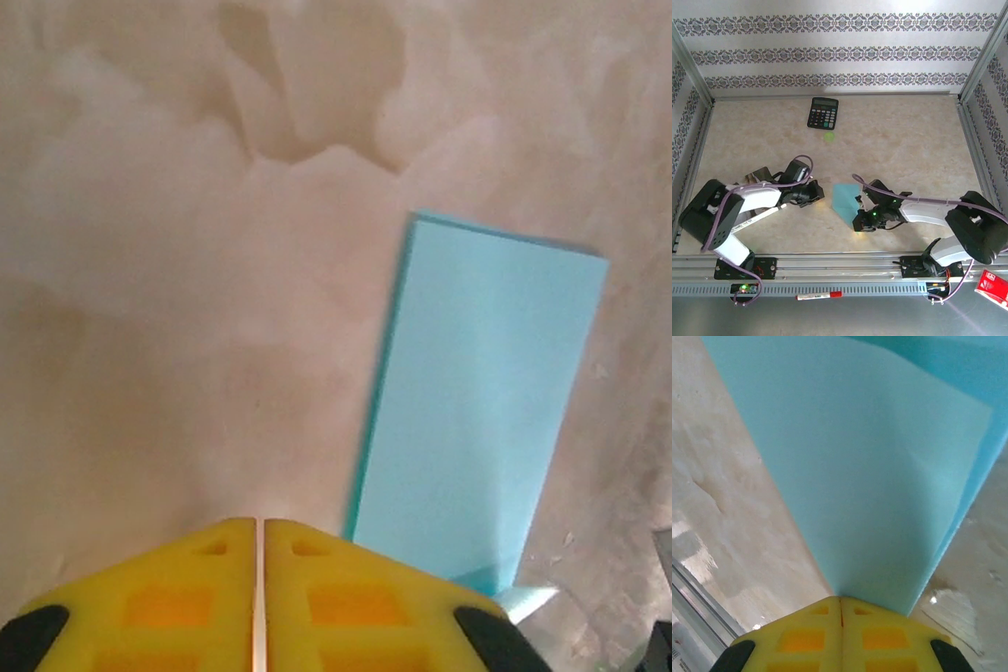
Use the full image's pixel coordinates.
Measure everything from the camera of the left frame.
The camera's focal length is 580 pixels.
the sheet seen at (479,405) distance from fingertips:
0.082 m
